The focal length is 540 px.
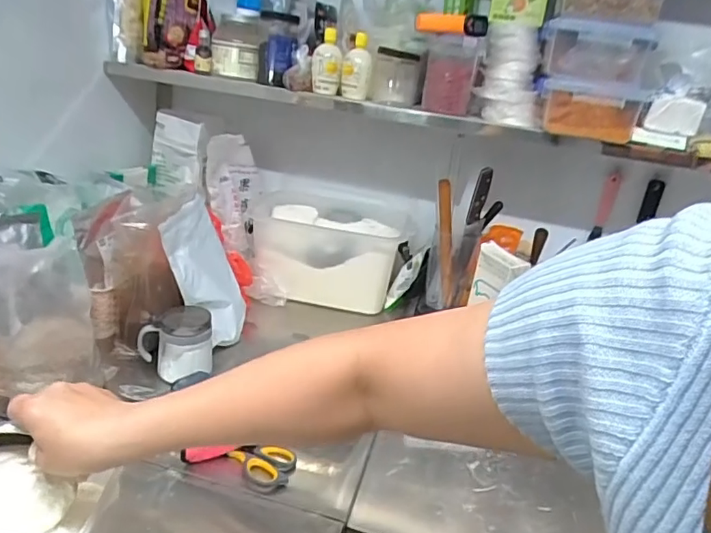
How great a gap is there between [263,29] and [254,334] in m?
0.62

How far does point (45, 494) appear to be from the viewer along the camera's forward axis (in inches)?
18.64

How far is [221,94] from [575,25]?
678 mm

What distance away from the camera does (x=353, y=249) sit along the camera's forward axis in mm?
1138

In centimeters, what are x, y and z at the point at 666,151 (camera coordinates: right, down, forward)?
(53.3, -19.7, 93.0)

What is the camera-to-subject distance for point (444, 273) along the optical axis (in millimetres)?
1204

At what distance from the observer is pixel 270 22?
3.391 feet

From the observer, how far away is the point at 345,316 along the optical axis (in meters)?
1.22

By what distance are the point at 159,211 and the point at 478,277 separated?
0.65 m

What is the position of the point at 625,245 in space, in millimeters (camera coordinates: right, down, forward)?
(118, -9, 236)

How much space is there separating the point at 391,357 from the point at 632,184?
1.01m

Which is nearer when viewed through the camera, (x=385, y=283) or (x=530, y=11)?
(x=530, y=11)

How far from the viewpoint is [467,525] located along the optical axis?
27.77 inches

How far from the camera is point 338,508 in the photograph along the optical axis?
70.0cm

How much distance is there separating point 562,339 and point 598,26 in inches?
31.70

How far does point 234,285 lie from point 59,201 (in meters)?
0.34

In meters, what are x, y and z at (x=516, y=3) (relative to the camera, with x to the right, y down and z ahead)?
(0.292, -0.477, 0.984)

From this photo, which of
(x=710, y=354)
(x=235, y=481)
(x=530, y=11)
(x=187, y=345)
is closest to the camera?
(x=710, y=354)

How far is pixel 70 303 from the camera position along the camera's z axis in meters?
0.76

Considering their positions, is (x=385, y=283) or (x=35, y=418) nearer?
(x=35, y=418)

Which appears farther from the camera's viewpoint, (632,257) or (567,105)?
(567,105)

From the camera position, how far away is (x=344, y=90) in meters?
1.03

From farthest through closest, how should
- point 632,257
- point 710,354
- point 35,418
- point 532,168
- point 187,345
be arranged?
1. point 532,168
2. point 187,345
3. point 35,418
4. point 632,257
5. point 710,354
